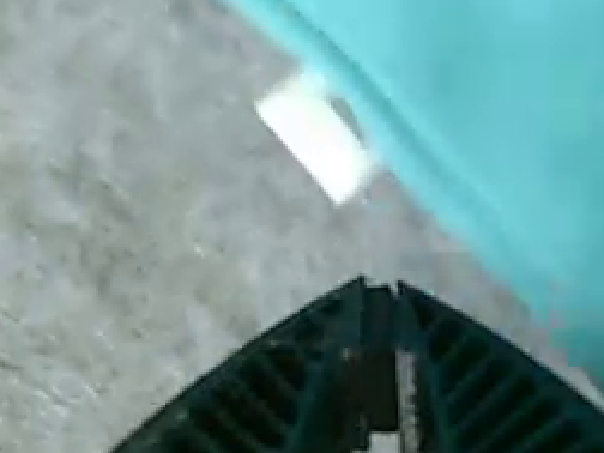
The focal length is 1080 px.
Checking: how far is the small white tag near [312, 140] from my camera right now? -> 15.2 cm or so.
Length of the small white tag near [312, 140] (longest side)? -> 1.9 cm end to end.
